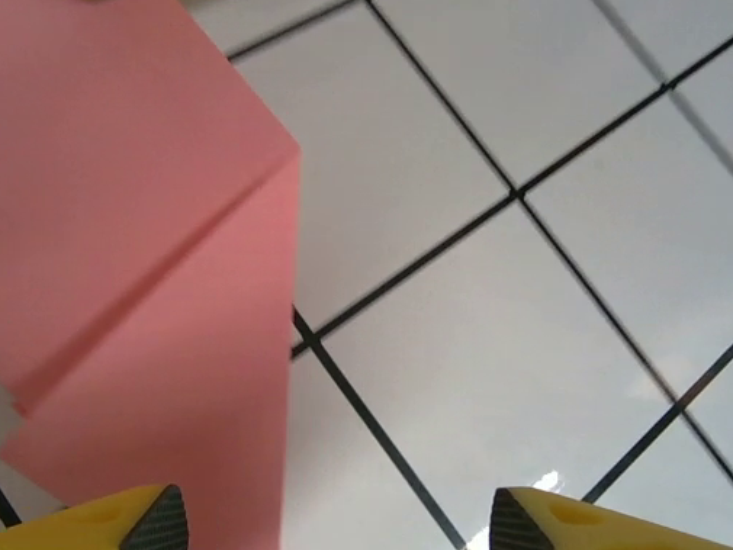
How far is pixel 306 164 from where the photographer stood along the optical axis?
0.205 meters

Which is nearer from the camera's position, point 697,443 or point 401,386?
point 401,386

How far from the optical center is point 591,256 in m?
0.228

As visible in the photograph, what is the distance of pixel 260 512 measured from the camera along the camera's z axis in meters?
0.162

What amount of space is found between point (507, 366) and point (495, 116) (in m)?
0.100

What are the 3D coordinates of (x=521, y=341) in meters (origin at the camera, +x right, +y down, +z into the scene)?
(0.055, 0.024, 0.208)

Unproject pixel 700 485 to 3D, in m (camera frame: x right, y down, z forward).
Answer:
(0.121, 0.077, 0.212)

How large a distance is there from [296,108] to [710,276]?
17.9cm

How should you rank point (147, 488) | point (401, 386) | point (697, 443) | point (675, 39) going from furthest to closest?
point (675, 39) > point (697, 443) > point (401, 386) > point (147, 488)

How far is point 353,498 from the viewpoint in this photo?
0.575ft

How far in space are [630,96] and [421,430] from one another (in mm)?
174

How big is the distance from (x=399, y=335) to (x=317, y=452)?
0.156 ft

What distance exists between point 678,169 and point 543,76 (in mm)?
70

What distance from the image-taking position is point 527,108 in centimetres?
24.0

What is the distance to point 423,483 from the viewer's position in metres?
0.183

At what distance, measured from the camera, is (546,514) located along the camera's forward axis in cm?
7.9

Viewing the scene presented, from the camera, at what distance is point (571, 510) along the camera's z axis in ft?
0.266

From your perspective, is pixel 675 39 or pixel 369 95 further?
pixel 675 39

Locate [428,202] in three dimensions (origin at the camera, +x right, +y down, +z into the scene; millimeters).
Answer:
(23, -26, 214)

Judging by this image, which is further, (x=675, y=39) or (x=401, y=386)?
(x=675, y=39)

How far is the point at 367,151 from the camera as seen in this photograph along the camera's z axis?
0.213 metres

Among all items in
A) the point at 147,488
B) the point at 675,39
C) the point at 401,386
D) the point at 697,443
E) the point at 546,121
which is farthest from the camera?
the point at 675,39
